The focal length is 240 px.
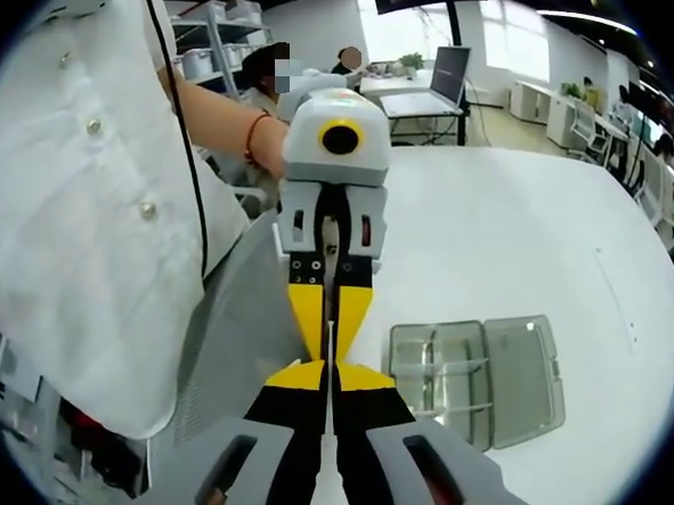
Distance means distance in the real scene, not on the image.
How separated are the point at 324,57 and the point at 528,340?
15.064 feet

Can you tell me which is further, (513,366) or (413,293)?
(413,293)

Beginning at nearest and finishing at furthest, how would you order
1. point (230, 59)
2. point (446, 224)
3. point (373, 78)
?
point (446, 224) → point (230, 59) → point (373, 78)

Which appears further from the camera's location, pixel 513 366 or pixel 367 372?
pixel 513 366

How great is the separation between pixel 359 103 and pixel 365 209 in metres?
0.075

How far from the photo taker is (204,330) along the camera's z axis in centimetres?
21.3

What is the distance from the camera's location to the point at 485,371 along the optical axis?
21.7 centimetres

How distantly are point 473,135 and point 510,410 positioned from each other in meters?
3.227

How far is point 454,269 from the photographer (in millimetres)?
364

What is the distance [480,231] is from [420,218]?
5.00 inches

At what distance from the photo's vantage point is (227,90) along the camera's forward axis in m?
1.564

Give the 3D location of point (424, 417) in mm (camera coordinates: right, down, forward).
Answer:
(105, 195, 222)

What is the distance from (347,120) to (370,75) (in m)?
3.352

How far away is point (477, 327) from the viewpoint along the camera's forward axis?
9.84 inches

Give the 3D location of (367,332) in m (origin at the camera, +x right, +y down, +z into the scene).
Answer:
(0.043, 0.111, 0.322)

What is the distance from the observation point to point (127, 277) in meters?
0.117

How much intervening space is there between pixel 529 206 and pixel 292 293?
1.890 feet

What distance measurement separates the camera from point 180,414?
147 millimetres

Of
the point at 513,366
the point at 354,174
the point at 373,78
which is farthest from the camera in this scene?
the point at 373,78

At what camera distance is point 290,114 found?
0.153 metres

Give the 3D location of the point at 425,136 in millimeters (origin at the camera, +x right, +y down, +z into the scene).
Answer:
(950, -1235, 2229)

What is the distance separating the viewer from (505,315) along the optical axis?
0.941 ft

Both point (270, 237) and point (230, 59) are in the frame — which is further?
point (230, 59)
